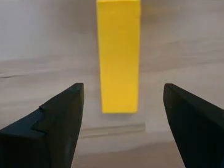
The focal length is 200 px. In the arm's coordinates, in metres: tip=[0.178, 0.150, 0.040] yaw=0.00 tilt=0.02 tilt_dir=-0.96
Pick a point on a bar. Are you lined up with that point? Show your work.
Bar: pixel (118, 54)
Spot straight below the gripper: (122, 65)
Gap right in the image: about -0.003 m
Gap up in the image: about 0.009 m
Image right, in the arm's axes = (cos(yaw), sin(yaw)) = (cos(0.00), sin(0.00)) = (1.000, 0.000)
Image up, in the arm's axes = (-sin(yaw), cos(yaw)) = (0.000, 1.000)
Move = gap right * image right + gap up * image up = -0.003 * (1.000, 0.000) + 0.009 * (0.000, 1.000) = (-0.003, 0.009) m
Target = tip + move = (0.178, 0.150) + (-0.003, 0.009) = (0.175, 0.159) m
Length of the move = sqrt((-0.003)^2 + 0.009^2) = 0.009 m
Lined up (within 0.02 m)? 0.009 < 0.02, so yes
